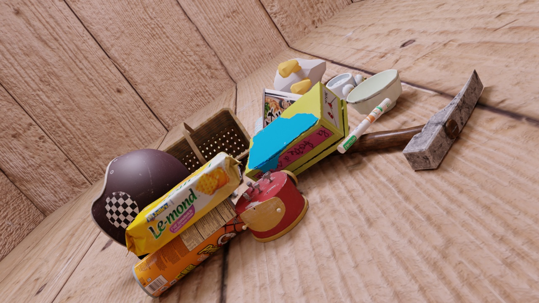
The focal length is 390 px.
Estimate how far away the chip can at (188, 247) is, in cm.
72.7
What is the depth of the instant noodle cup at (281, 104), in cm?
99.2
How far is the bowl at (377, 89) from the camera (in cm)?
81.4
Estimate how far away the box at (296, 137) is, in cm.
77.9
